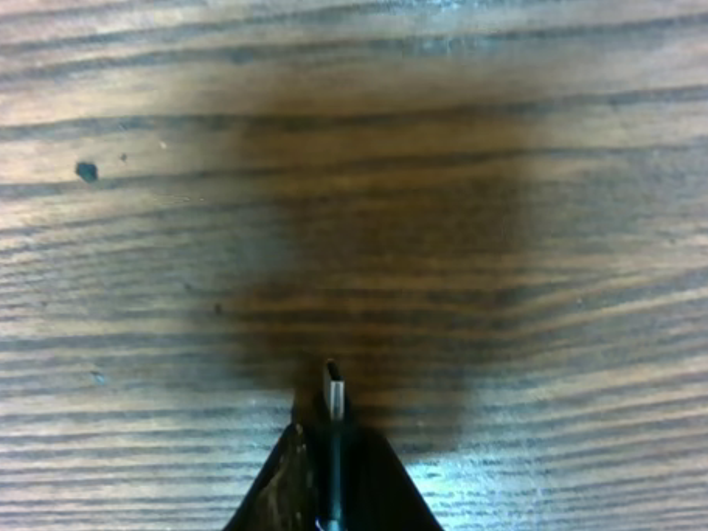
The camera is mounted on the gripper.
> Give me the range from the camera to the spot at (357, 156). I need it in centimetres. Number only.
8.0
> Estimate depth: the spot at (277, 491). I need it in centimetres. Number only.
6.6
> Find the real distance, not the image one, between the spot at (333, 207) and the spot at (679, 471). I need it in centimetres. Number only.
8.2
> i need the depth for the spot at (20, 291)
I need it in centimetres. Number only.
9.1
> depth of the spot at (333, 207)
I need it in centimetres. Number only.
8.3
